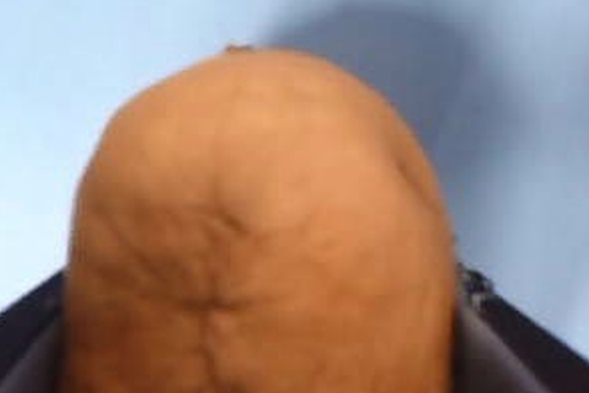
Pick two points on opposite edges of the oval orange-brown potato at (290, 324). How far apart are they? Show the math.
Physical span ≈ 4.5 cm
Opposite edges: (67, 324), (451, 324)
Span in pixels = 451 - 67 = 384 px
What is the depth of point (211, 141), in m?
0.10
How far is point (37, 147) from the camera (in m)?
0.16
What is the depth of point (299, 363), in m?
0.09
